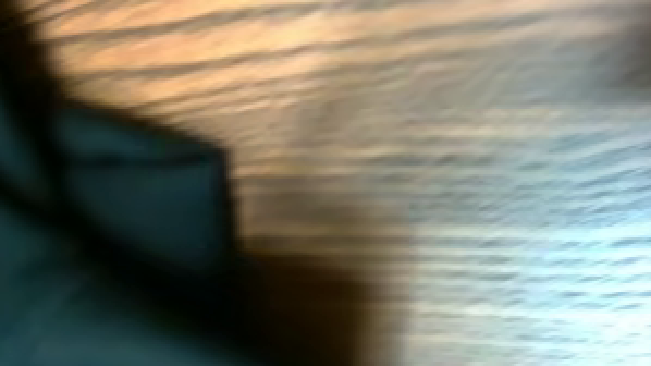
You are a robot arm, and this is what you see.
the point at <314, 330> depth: 181 mm
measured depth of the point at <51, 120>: 172 mm
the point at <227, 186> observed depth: 168 mm
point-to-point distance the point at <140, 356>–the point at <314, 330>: 45 mm
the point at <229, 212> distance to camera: 171 mm
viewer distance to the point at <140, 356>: 172 mm
